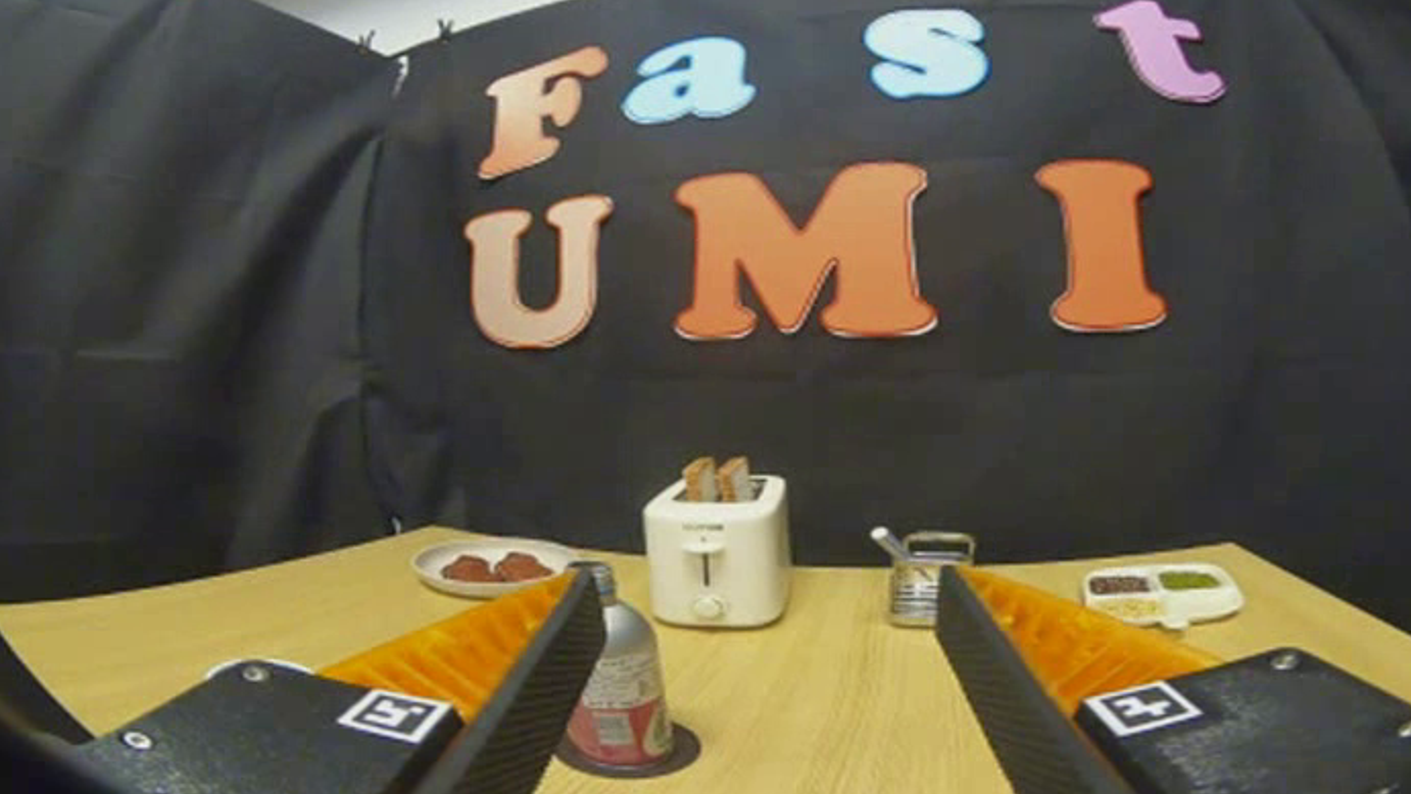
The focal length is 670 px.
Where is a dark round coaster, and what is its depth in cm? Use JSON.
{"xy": [658, 760], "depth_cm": 39.9}
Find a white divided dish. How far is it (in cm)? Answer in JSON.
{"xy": [1162, 588], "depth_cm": 62.2}
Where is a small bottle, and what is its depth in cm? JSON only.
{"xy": [621, 678], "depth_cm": 38.0}
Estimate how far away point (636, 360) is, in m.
1.11
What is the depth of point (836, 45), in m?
1.04
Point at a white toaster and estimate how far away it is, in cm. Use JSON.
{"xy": [719, 550], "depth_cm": 66.3}
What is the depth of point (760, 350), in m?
1.05
